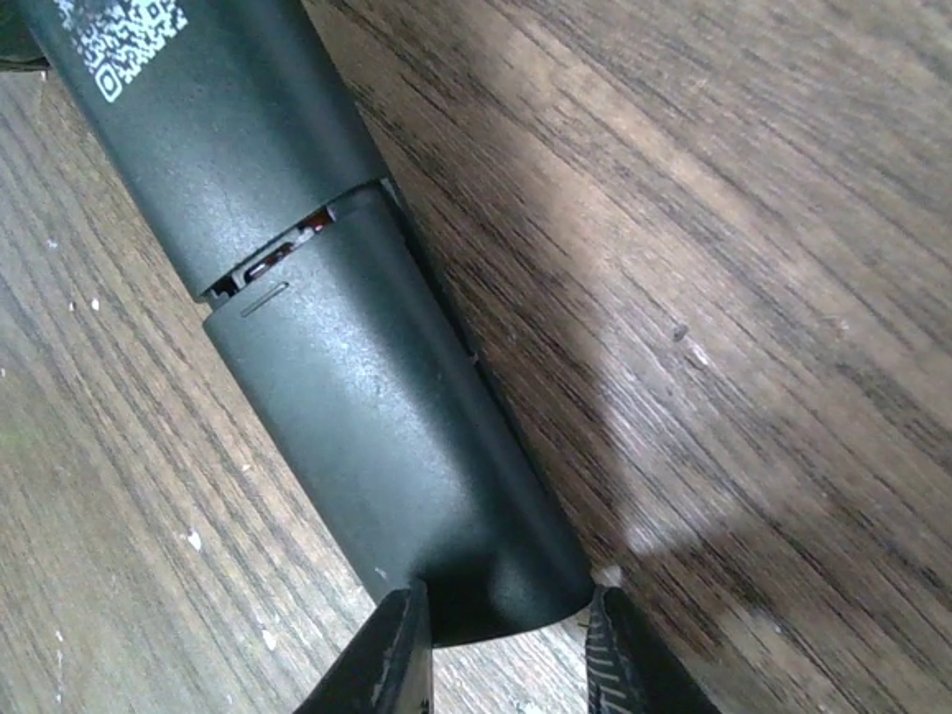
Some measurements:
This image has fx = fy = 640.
Prompt: How close are the fingertips to the white printed code label, distance-wise, in meters?
Response: 0.097 m

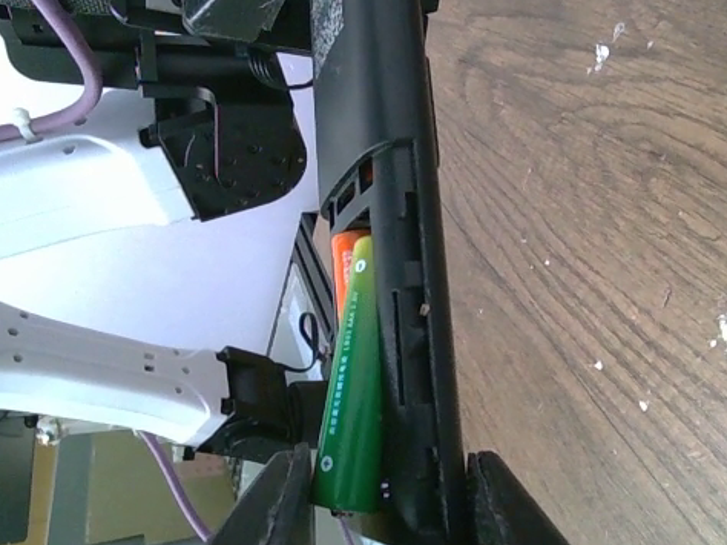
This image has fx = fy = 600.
Prompt: How close are the fingertips to the green battery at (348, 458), distance-wise, in meters?
Response: 0.013 m

